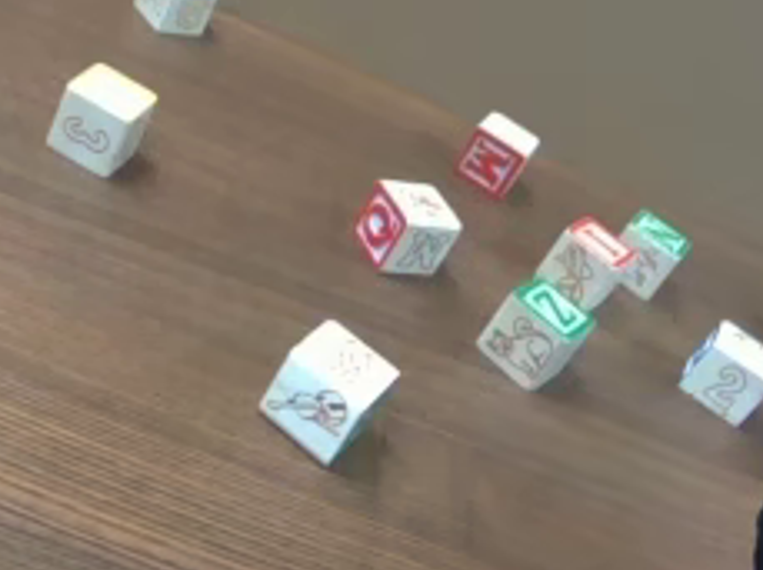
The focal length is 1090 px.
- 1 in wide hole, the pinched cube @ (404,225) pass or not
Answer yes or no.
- no
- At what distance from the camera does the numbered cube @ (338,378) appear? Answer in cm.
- about 34.7 cm
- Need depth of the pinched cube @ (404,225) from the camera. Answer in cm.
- about 45.2 cm
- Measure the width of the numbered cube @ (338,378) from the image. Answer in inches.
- about 1.3 in
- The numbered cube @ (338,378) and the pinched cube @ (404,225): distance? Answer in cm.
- about 11.8 cm
